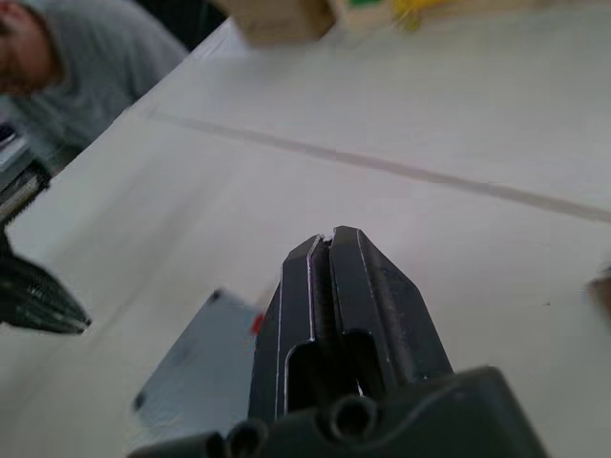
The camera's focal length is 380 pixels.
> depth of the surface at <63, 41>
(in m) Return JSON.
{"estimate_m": 0.890}
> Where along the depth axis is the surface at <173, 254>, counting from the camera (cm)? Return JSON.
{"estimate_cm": 27.2}
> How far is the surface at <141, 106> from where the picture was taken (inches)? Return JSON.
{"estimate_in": 20.9}
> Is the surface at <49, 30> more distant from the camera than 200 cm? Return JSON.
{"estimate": false}
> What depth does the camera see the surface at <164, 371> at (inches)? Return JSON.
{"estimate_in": 6.0}
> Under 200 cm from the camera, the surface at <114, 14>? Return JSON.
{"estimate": true}
